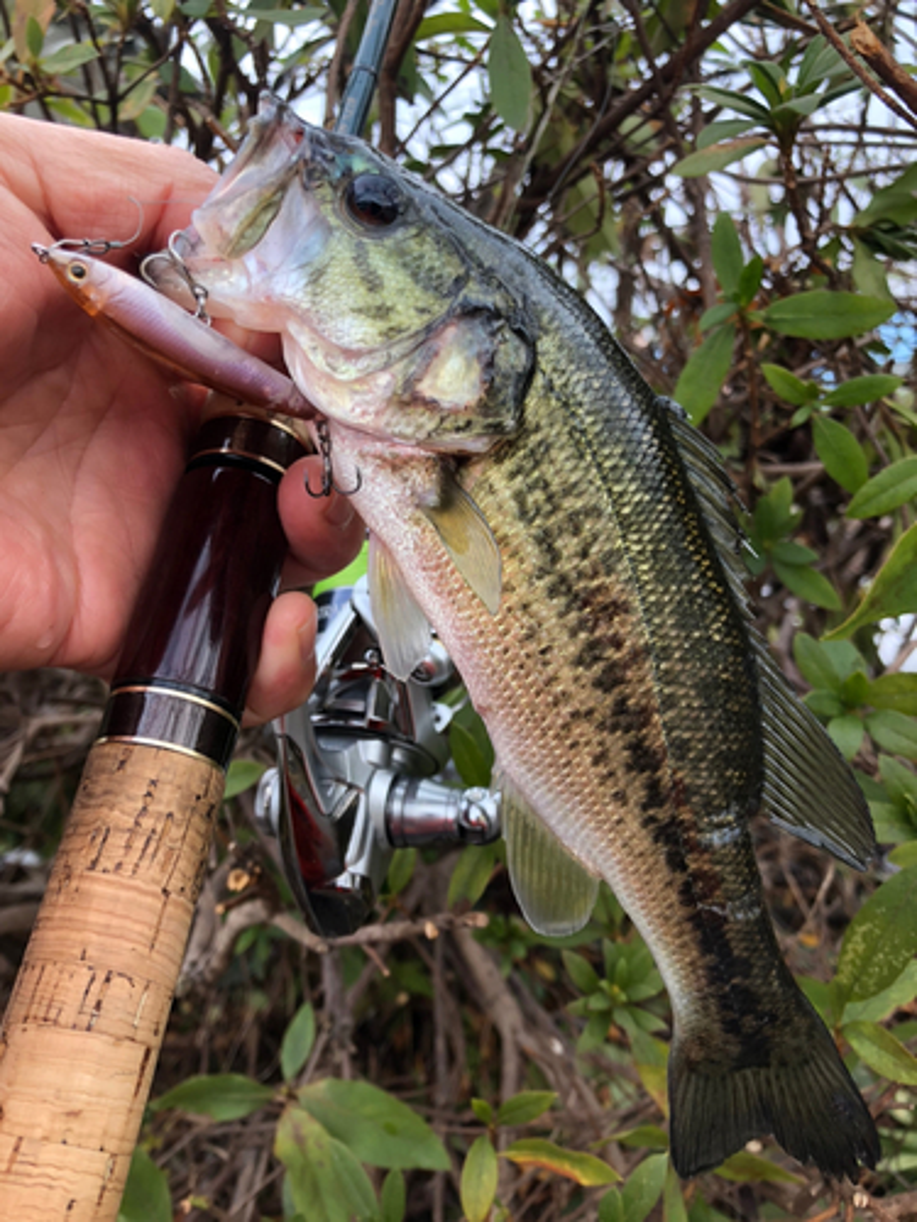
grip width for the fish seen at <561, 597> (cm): 7
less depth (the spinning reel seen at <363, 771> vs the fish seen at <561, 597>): fish
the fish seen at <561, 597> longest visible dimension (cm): 24
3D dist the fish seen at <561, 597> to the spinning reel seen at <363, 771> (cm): 8
